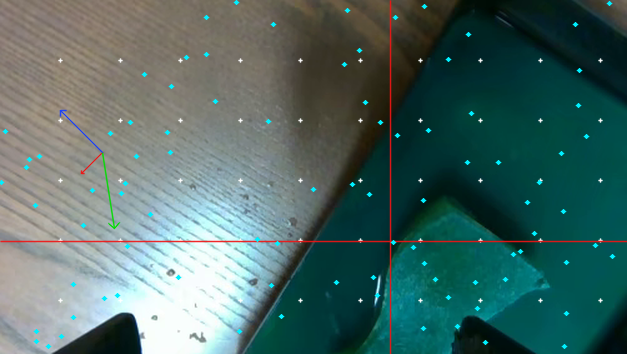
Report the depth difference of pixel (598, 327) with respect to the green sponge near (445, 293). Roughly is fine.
32 mm
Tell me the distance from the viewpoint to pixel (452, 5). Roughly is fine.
215 mm
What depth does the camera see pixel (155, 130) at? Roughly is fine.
217 mm
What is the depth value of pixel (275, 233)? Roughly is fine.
226 mm
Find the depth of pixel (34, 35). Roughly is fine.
209 mm
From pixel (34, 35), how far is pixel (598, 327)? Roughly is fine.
353 mm
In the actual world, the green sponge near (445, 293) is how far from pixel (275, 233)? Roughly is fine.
94 mm
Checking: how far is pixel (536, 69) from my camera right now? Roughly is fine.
219 mm
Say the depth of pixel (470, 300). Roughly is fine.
205 mm
